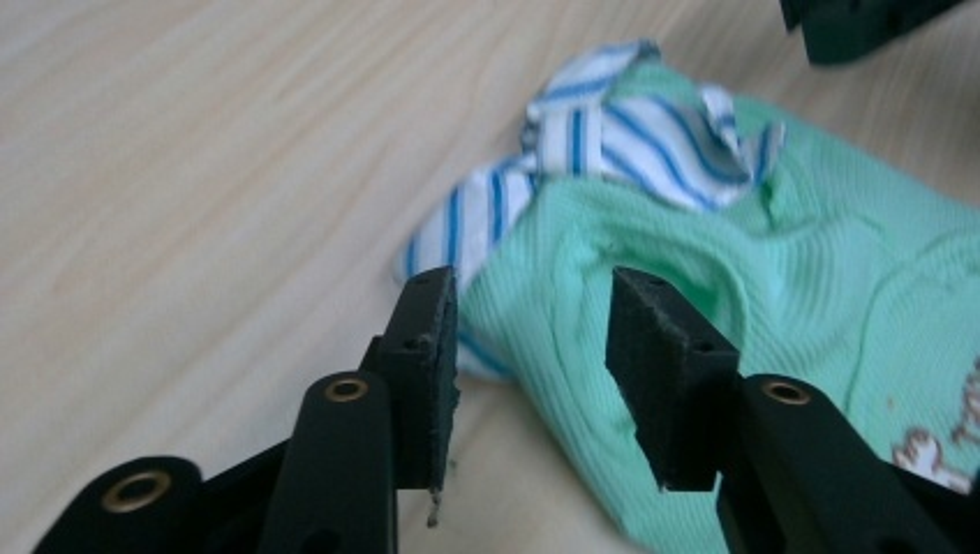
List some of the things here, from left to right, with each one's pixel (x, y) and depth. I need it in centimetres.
blue striped white cloth: [689, 158], 16.4 cm
mint green fabric garment: [844, 275], 17.5 cm

